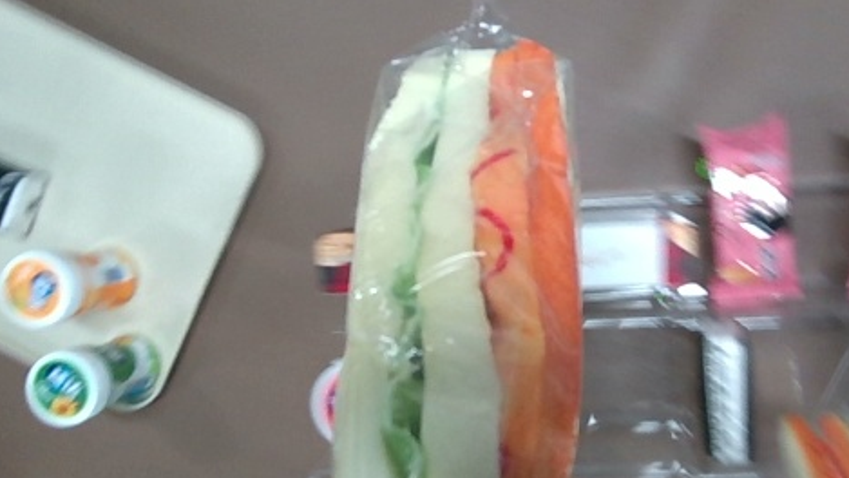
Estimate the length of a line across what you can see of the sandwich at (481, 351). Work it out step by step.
True size ≈ 3.7 cm
Endpoints: (346, 339), (581, 360)
Size in pixels = √((581 − 346)² + (360 − 339)²) = 236 px
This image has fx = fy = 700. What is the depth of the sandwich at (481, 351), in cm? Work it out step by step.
Distance from the camera = focal length × true size ÷ size in pixels = 700 × 3.7 ÷ 236 = 11.0 cm
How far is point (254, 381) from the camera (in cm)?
57.8
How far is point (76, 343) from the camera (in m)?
0.587
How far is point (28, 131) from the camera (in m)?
0.578
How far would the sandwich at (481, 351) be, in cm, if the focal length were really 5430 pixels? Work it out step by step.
Distance from the camera = focal length × true size ÷ size in pixels = 5430 × 3.7 ÷ 236 = 85.1 cm
